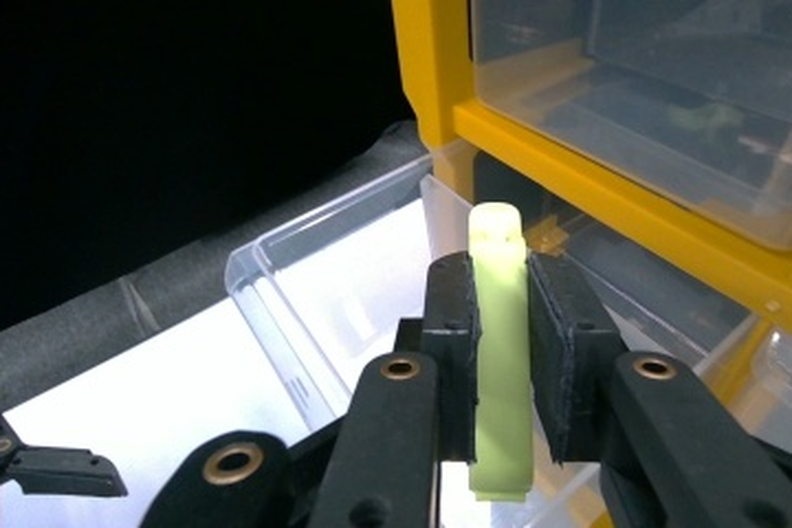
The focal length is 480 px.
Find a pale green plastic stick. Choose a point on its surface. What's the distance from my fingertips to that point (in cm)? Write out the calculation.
Where the fingertips would meet: at (496, 291), depth ≈ 11.2 cm
Pale green plastic stick: at (502, 467), depth ≈ 8.8 cm
Ahead = object depth − fingertip depth = 8.8 − 11.2 = -2.4 cm
Right of the fingertips ≈ -0.1 cm
Down from the fingertips ≈ 3.1 cm
Distance = √(ahead² + right² + down²) = √((-2.4)² + (-0.1)² + 3.1²) = 3.9 cm
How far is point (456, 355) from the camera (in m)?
0.076
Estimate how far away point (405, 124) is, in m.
1.741
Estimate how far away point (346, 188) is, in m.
1.524
